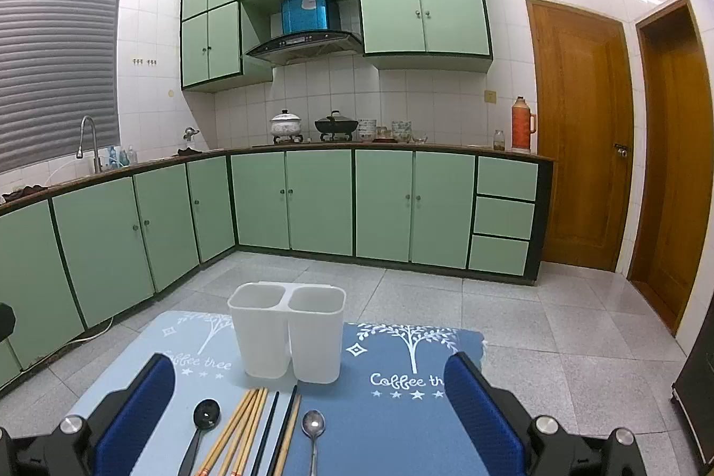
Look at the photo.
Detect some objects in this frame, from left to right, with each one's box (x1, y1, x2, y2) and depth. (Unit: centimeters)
- black range hood: [247, 29, 364, 65]; 189.3 cm
- white cooking pot: [270, 110, 302, 141]; 219.6 cm
- red thermos: [511, 96, 537, 151]; 147.1 cm

